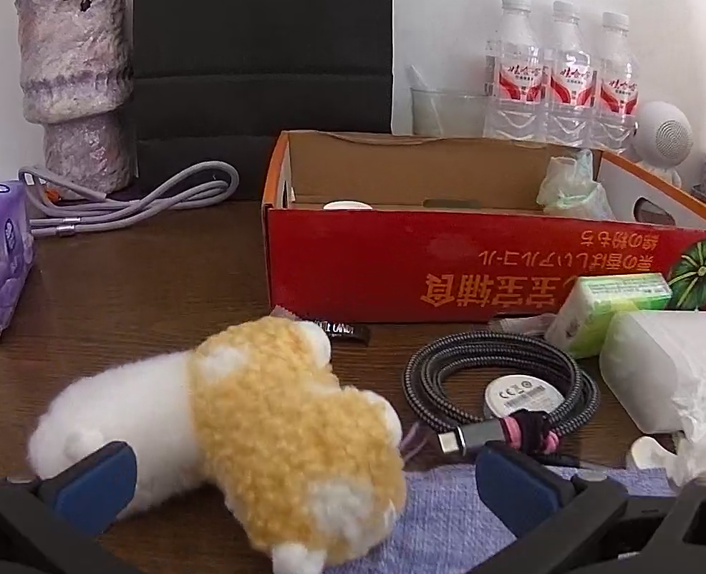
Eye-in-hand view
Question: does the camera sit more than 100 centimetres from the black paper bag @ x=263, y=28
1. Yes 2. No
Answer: 2

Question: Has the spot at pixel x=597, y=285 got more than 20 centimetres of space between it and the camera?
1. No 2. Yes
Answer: 2

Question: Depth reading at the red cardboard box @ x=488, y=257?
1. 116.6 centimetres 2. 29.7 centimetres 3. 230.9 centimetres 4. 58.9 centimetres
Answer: 2

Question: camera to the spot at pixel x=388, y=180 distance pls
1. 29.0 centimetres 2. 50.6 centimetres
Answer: 2

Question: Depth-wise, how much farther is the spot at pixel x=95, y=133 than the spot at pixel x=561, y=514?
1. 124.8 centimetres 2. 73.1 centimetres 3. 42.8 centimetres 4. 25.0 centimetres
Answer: 3

